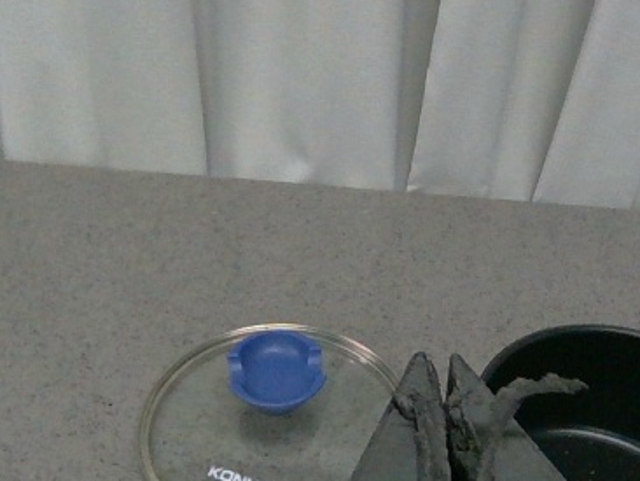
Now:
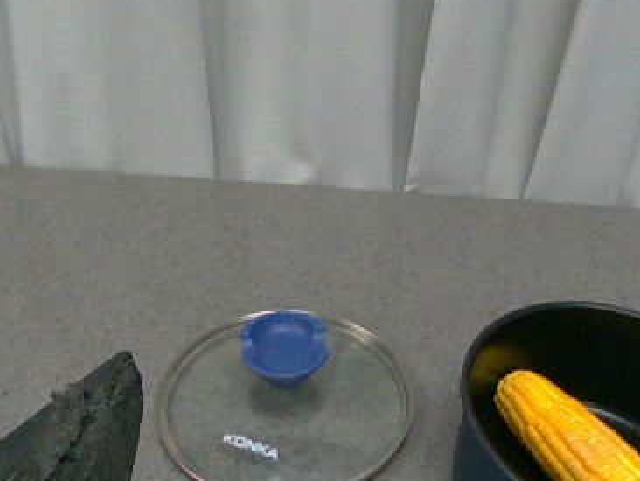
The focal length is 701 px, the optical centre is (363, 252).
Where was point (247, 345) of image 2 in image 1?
[236, 369]
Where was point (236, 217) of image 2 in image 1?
[229, 219]
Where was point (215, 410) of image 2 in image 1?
[202, 436]
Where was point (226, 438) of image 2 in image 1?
[212, 471]
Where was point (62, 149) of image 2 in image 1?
[44, 143]
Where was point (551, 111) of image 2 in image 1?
[565, 109]
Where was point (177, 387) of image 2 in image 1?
[161, 410]
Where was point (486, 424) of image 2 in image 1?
hidden
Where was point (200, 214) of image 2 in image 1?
[190, 215]
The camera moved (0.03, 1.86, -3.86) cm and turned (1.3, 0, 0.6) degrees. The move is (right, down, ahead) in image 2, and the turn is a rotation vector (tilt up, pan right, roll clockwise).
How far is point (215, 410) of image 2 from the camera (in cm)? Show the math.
Match in image 1: (202, 436)
Lens distortion: small
Without the rotation = (202, 436) rotated by (-1.3, 0, -0.6) degrees = (203, 455)
Disparity in y = 455 − 410 = 45 px
Pixels from centre = 455 − 252 = 203 px
Depth = (focal length × move down − pixels from centre × move ahead) ÷ disparity = (701 × 1.86 − 203 × (-3.86)) ÷ 45 = (1303.86 − (-783.58)) ÷ 45 = 2087.44 ÷ 45 = 46.4 cm
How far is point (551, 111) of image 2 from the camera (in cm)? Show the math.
Match in image 1: (565, 109)
Lens distortion: small
Without the rotation = (565, 109) rotated by (-1.3, 0, -0.6) degrees = (563, 123)
Disparity in x = 563 − 551 = 12 px
Pixels from centre = 563 − 363 = 200 px
Depth = (focal length × move right − pixels from centre × move ahead) ÷ disparity = (701 × 0.03 − 200 × (-3.86)) ÷ 12 = (21.03 − (-772)) ÷ 12 = 793.03 ÷ 12 = 66.1 cm
